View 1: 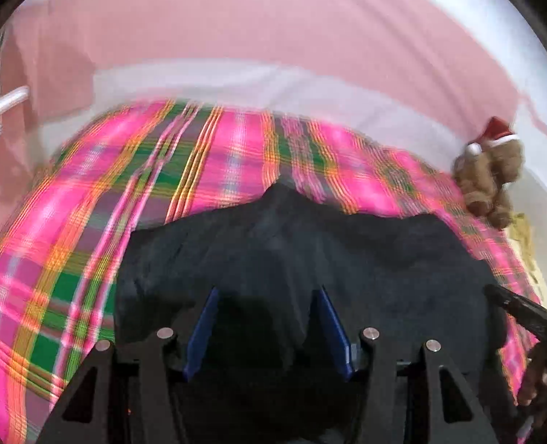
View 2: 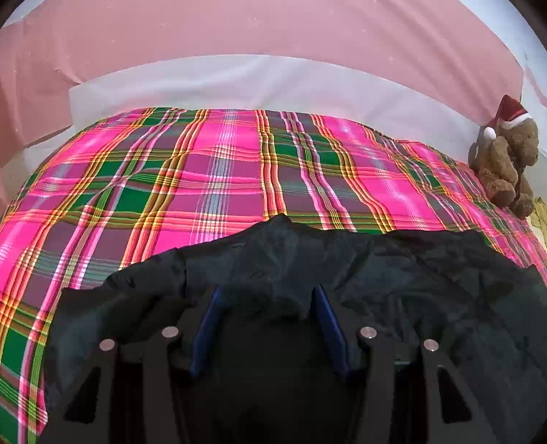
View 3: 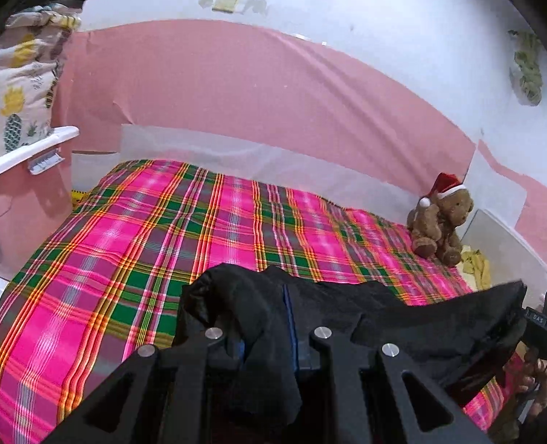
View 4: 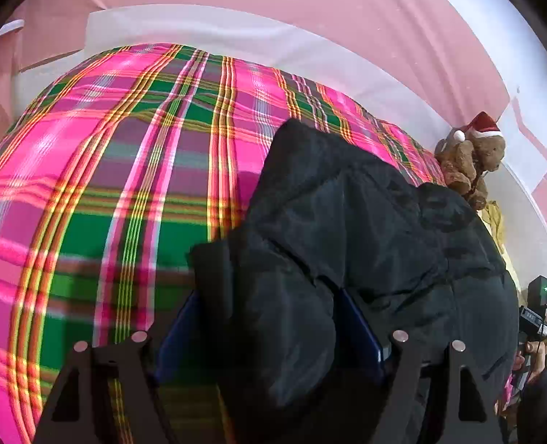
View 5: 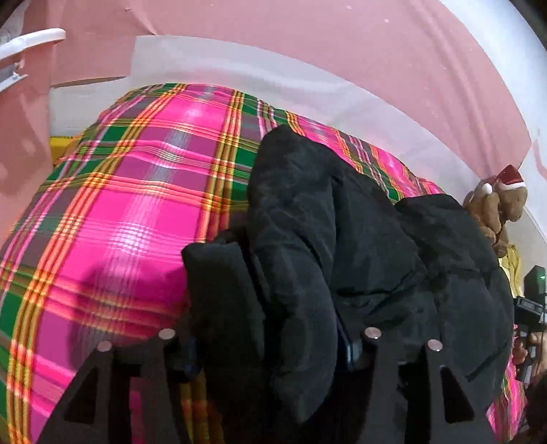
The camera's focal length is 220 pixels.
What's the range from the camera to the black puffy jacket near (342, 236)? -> 145 mm
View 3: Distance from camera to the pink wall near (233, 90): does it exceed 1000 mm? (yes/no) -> No
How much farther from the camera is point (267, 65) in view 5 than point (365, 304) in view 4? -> 365 mm
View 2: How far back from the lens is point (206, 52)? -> 402 mm
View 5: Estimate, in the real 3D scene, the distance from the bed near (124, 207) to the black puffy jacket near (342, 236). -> 186 mm
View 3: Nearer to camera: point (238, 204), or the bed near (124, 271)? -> The bed near (124, 271)
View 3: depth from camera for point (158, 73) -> 610 mm
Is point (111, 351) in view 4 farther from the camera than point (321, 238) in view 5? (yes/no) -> No
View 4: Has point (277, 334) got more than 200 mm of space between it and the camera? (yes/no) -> No
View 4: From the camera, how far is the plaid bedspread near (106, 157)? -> 157 mm
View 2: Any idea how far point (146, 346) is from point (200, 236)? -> 142 mm
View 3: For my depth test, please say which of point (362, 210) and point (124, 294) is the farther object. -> Point (362, 210)
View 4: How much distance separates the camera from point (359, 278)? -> 127 mm
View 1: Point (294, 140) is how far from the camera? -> 488 mm
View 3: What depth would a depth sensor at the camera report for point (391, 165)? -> 878 mm
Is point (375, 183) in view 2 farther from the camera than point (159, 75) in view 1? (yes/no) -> No
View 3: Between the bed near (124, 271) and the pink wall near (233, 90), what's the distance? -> 680 mm
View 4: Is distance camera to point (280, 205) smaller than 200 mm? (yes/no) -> Yes
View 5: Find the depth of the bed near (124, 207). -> 171 mm
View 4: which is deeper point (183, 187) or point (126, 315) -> Point (183, 187)
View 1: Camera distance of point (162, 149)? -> 346 mm
